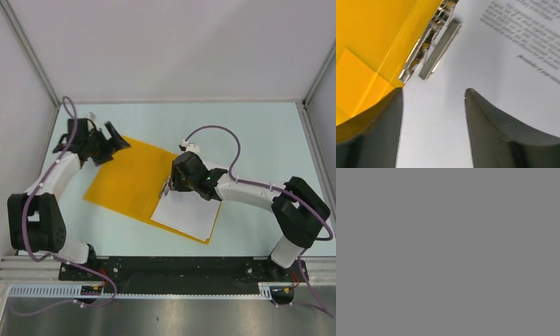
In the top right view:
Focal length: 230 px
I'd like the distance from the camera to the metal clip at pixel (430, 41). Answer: 230 millimetres.
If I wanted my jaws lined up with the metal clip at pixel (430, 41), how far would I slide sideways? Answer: Left 4 millimetres.
